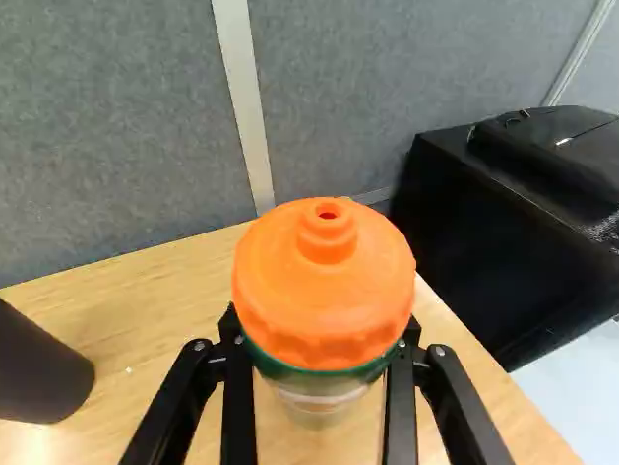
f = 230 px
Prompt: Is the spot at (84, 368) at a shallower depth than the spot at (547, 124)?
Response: Yes

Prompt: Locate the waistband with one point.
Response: I can't spot any waistband.

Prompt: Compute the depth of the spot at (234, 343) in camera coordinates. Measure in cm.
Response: It's roughly 12 cm from the lens.

